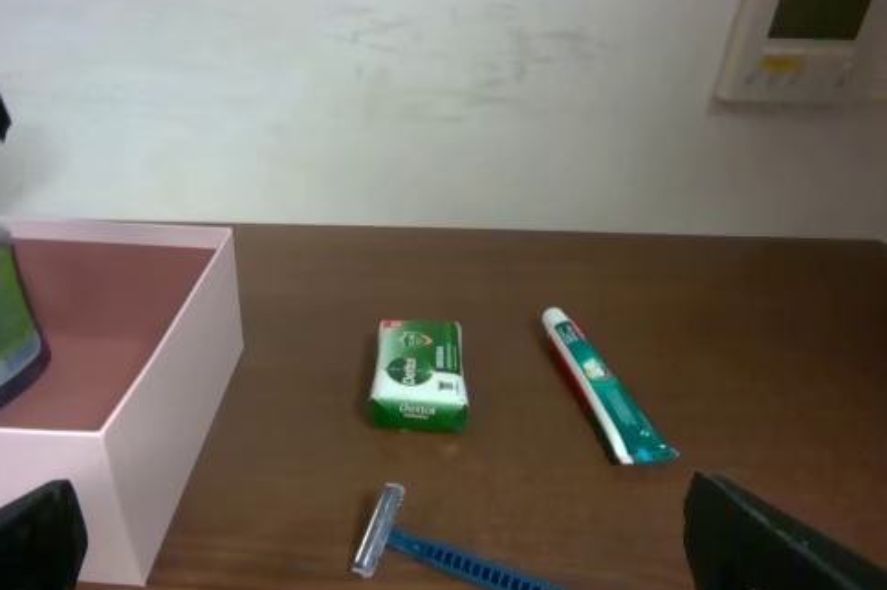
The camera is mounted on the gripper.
To slide the toothpaste tube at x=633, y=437 to the horizontal centre of the photo, which way should it move, left or right? -> Left
When adding a border on one side to centre the toothpaste tube, which side gets the border, right or left? -> Right
